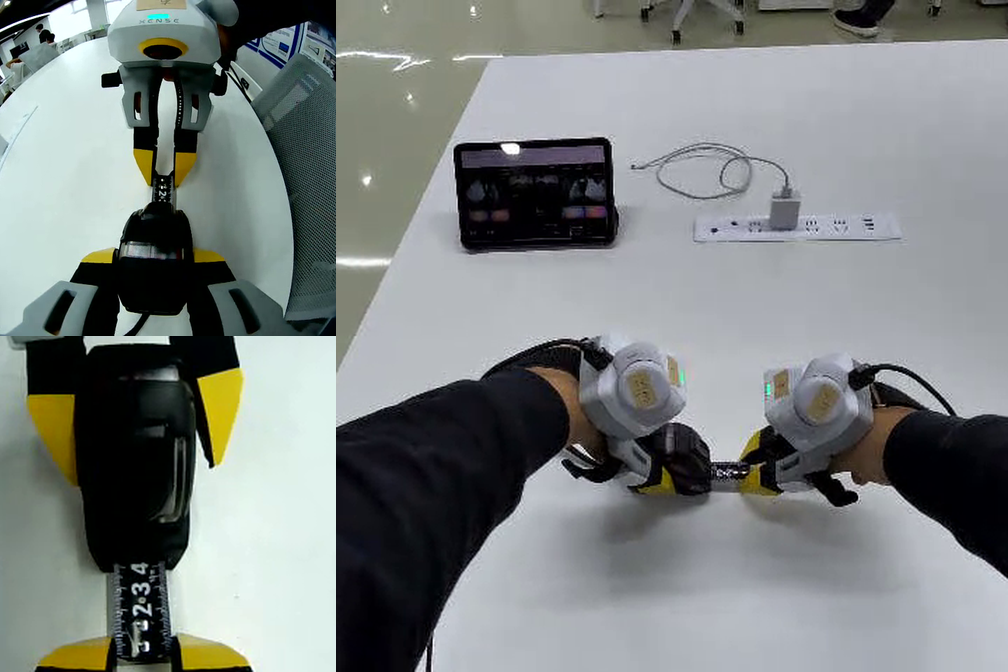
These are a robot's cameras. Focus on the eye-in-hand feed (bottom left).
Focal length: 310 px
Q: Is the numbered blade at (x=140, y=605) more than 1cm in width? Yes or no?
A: Yes
